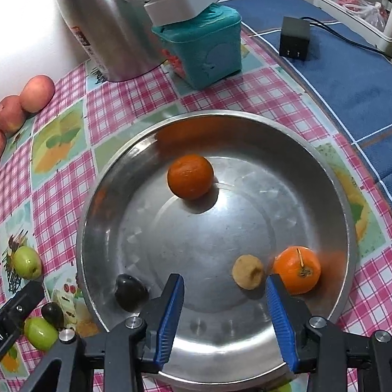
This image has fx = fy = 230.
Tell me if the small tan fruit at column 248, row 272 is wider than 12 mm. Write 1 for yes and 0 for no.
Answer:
1
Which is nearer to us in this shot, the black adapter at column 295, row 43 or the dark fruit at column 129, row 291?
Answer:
the dark fruit
